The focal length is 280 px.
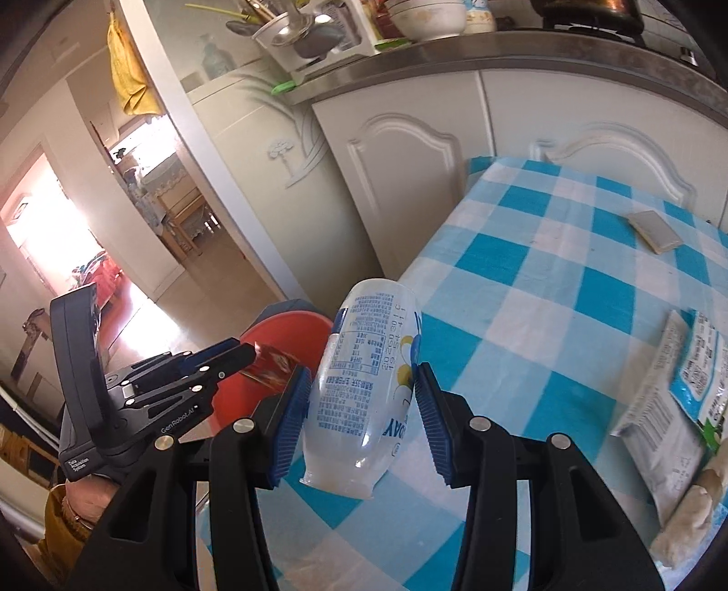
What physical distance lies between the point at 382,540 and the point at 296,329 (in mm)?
331

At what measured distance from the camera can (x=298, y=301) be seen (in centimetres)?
50.3

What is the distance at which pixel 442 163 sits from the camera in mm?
456

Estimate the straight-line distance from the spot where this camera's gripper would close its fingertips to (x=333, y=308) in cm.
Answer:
80.9

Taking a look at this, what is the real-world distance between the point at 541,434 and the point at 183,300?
2185 mm

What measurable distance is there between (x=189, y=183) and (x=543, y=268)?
2553mm

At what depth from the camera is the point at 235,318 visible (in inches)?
53.49

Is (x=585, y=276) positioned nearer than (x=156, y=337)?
Yes

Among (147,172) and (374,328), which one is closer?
(374,328)

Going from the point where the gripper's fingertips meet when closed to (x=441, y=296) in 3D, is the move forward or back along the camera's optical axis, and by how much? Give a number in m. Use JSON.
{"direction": "forward", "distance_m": 0.096}

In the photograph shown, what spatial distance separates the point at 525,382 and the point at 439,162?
1.412 feet

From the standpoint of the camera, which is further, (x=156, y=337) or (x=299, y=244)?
(x=156, y=337)

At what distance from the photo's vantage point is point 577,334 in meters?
0.16

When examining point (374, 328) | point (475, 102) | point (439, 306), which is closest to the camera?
point (374, 328)

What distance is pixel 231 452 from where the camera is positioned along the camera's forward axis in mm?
61

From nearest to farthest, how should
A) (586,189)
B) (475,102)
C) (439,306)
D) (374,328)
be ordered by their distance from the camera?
1. (374,328)
2. (439,306)
3. (586,189)
4. (475,102)

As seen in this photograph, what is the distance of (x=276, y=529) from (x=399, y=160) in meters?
0.59

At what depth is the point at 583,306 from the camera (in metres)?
0.17

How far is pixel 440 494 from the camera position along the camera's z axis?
13.0cm

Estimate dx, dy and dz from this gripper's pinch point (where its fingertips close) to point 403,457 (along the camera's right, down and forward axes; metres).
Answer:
(0.022, 0.060, 0.024)

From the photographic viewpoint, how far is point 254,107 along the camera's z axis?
1.679ft

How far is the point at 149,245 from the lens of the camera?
5.954ft

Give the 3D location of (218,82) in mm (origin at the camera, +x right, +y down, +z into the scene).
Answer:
(-335, -495, 421)

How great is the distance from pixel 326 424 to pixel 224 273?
6.367 ft

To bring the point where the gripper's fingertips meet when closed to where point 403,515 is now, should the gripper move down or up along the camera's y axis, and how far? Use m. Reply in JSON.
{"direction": "down", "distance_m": 0.089}

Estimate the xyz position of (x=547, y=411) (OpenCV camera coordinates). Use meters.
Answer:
(0.113, 0.069, 0.138)

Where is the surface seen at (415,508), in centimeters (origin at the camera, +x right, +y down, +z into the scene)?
(2.9, 12.1, 12.9)
